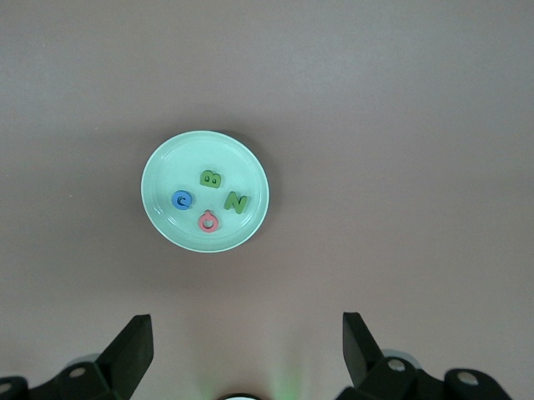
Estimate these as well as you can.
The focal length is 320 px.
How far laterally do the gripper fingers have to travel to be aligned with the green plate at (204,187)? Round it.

For the green plate at (204,187): 9 cm left.

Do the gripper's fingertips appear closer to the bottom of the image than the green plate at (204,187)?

Yes.

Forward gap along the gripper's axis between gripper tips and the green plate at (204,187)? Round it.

37 cm.

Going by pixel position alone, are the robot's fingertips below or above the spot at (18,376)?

In the image, the robot's fingertips are above the spot at (18,376).

